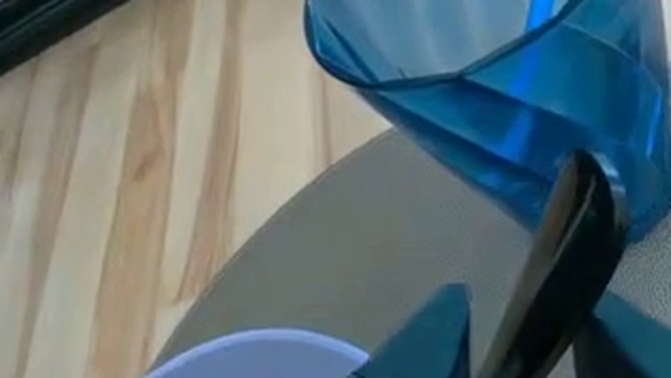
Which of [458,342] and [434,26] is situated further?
[434,26]

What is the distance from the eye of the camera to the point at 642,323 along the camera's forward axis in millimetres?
83

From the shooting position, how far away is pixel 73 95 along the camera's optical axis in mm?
517

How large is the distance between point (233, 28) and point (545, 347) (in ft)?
1.236

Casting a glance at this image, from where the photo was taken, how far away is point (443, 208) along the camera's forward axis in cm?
27.4

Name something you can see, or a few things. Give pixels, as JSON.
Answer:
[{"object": "cup", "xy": [516, 37]}]

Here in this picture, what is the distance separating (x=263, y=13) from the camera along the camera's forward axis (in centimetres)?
43.1

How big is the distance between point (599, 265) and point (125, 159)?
37.7 cm

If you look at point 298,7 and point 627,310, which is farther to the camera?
point 298,7

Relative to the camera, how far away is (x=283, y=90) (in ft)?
1.245

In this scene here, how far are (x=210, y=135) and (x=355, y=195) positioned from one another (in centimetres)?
12.1

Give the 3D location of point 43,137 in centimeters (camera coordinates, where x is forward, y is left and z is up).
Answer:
(50.8, 19.0, 3.4)

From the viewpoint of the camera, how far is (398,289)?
0.875 ft

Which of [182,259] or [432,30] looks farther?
[182,259]

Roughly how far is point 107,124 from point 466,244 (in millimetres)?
288

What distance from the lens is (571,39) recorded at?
0.459ft

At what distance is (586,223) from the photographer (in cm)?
9.1

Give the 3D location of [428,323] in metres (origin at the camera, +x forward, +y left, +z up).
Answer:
(0.088, -0.012, -0.017)
